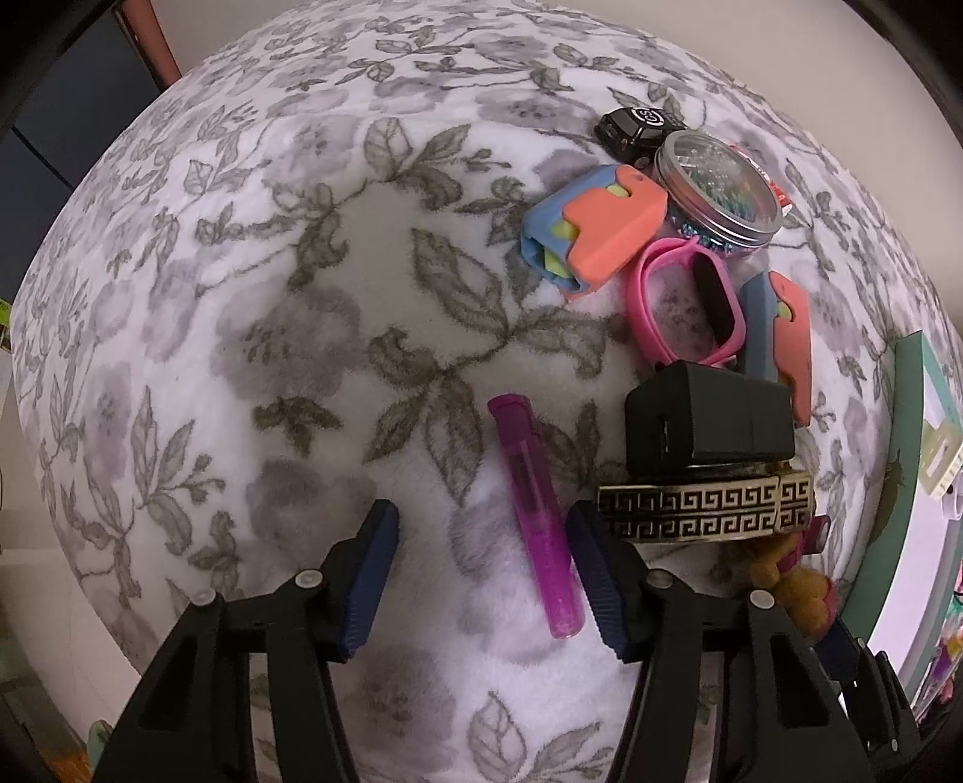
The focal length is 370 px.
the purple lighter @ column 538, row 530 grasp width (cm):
1.4
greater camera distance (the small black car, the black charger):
small black car
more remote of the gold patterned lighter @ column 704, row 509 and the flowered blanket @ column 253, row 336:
flowered blanket
